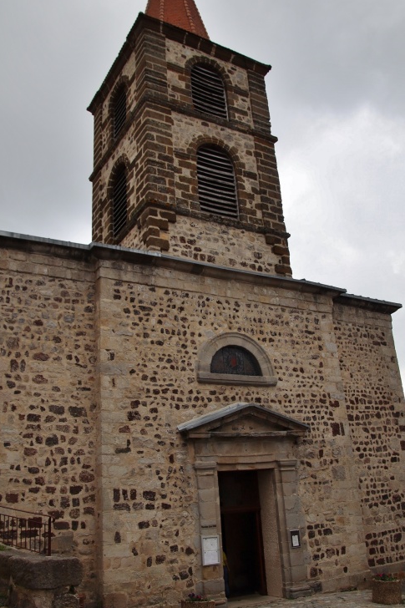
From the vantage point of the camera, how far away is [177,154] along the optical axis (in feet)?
43.0

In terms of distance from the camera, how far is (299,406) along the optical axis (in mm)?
11881

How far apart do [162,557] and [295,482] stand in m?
3.15

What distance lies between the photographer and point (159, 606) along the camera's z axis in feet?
29.6

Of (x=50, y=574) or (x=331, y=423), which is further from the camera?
(x=331, y=423)

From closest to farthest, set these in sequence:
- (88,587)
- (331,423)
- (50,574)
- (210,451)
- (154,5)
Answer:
(50,574) < (88,587) < (210,451) < (331,423) < (154,5)

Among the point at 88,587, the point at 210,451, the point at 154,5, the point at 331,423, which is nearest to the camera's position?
the point at 88,587

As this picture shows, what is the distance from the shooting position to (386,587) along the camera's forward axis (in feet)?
32.3

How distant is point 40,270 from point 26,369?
1.82 metres

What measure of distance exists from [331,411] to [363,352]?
223 centimetres

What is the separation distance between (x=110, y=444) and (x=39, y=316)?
8.29 ft

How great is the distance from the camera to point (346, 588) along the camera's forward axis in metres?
11.2

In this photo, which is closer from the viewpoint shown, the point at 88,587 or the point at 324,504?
the point at 88,587

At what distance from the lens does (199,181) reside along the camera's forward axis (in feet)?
43.6

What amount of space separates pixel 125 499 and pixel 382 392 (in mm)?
7287

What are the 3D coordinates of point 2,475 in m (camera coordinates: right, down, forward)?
(-3.06, 2.62, 8.64)

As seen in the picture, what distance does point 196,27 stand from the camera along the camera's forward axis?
15.8 metres

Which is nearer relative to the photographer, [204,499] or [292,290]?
[204,499]

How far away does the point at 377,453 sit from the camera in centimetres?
1302

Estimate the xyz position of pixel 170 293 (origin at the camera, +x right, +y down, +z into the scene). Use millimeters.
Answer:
(-624, -208, 11051)

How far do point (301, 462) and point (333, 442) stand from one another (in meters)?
1.05

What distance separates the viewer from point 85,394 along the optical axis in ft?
31.9

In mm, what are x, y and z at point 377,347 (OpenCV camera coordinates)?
(4404, 1098, 14165)
